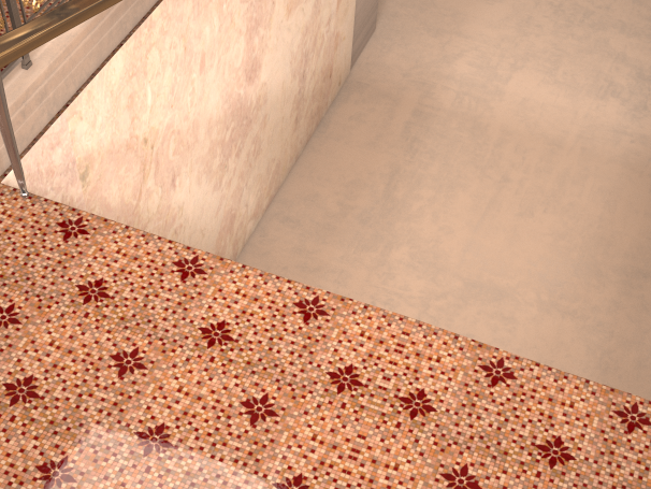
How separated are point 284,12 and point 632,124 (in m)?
4.09

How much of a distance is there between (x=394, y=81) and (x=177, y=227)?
396 cm

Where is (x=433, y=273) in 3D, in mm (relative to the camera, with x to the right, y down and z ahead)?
(931, 252, 8123)

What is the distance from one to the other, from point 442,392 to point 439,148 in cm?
567

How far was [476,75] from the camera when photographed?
9975mm

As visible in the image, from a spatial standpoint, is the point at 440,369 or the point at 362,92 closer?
the point at 440,369

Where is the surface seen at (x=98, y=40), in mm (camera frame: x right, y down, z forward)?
(-1147, -1027, 4942)

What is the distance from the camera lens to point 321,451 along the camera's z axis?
3.55 meters

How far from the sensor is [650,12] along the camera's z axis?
10.9 m

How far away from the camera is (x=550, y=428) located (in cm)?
366

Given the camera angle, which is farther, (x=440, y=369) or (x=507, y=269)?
(x=507, y=269)

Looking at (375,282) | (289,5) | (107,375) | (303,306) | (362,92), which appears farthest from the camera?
(362,92)

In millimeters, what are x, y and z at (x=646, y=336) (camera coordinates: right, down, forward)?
(2676, 769, 7757)

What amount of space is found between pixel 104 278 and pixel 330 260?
4208 millimetres

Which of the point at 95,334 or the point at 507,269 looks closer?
the point at 95,334

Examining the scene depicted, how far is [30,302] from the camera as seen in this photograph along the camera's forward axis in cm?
397

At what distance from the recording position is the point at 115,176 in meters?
5.51

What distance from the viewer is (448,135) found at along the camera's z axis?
9.32 metres

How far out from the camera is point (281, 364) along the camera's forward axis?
3.81 metres

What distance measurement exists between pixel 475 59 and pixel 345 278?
11.2 feet

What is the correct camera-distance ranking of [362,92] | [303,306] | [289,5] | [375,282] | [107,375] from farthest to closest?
[362,92] → [375,282] → [289,5] → [303,306] → [107,375]

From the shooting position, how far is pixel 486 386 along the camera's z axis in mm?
3786

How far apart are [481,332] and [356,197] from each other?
5.96 feet
